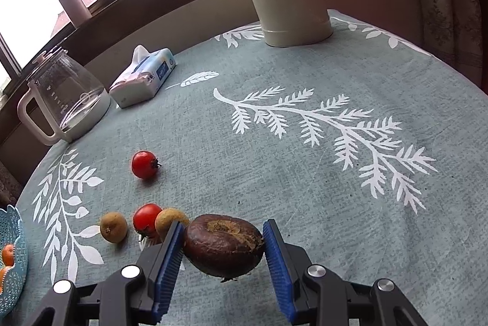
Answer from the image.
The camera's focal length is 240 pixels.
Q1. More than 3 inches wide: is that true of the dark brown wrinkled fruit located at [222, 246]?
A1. Nope

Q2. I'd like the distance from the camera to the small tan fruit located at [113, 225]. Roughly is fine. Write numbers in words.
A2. Seven inches

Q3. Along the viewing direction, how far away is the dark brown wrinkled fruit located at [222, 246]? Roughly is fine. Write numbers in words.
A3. Four inches

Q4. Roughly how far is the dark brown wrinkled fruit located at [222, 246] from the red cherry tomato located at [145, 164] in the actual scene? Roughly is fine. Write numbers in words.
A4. Six inches

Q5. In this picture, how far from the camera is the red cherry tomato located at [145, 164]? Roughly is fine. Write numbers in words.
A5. Nine inches

